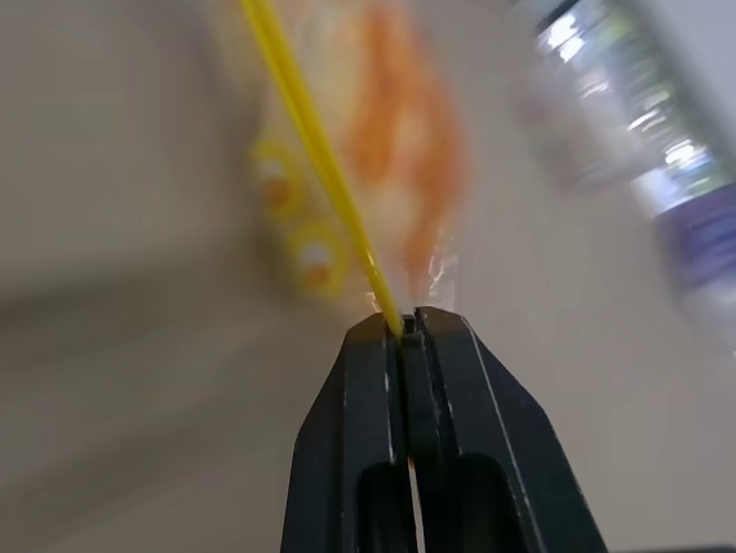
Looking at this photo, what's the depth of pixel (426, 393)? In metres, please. Depth: 0.071 m.
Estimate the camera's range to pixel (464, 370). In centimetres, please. About 7.2 cm.
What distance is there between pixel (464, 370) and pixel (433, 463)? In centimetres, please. It comes to 1.4 cm.
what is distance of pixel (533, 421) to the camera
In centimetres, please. About 6.5 cm.
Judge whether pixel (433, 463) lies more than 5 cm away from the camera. yes
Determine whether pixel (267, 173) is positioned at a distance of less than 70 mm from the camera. no
